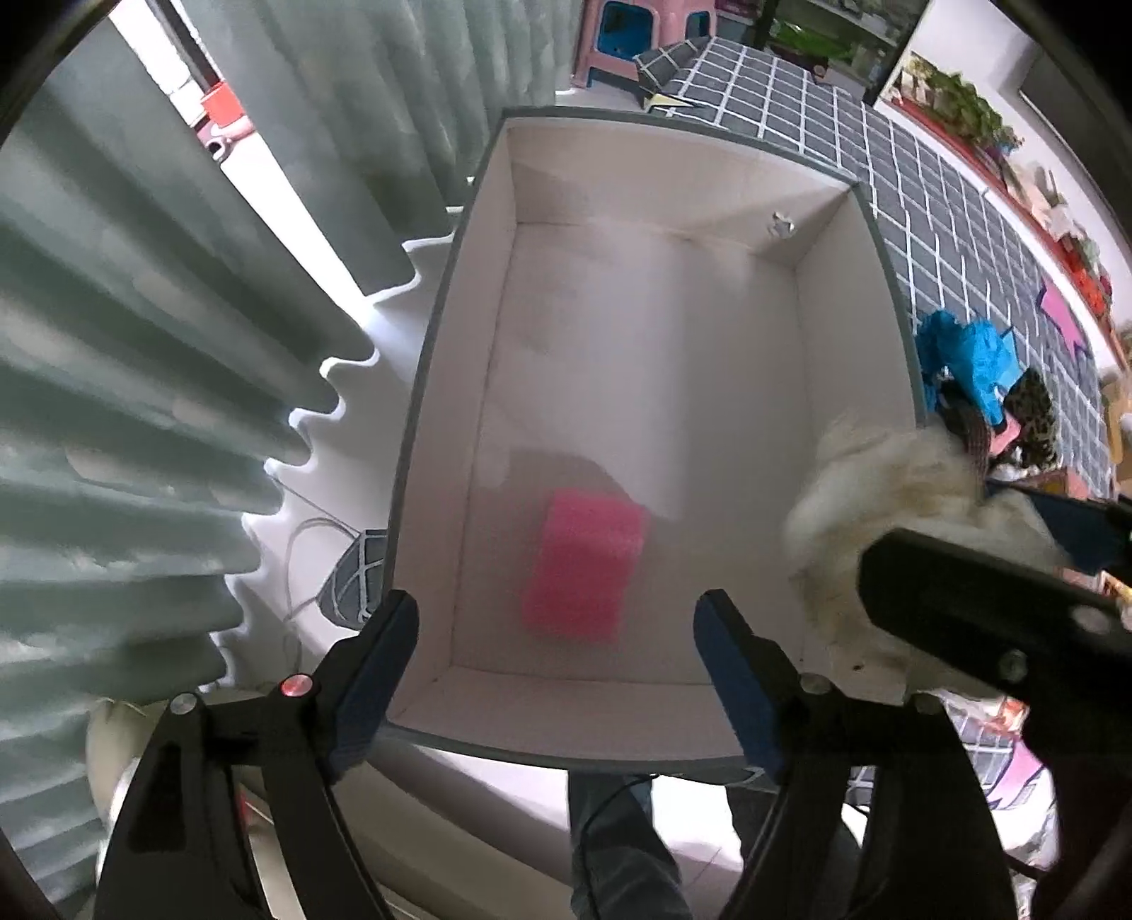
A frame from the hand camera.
**Question:** Quick check: the pink foam block @ [591, 548] wider than 2cm?
[A] Yes
[B] No
**Answer:** A

**Question:** What is the distance between the camera and the pink foam block @ [591, 548]?
[A] 42.0cm
[B] 19.5cm
**Answer:** B

**Question:** What's the depth of the white box in this frame?
[A] 43.7cm
[B] 23.3cm
**Answer:** B

**Question:** Report the longest visible dimension of the pink foam block @ [591, 548].
[A] 6.8cm
[B] 4.6cm
[C] 15.2cm
[D] 10.2cm
**Answer:** A

**Question:** How much is the distance from the white box @ [627, 337] to the pink foam block @ [591, 548]?
[A] 17.2cm
[B] 35.2cm
[C] 24.6cm
[D] 12.0cm
**Answer:** D

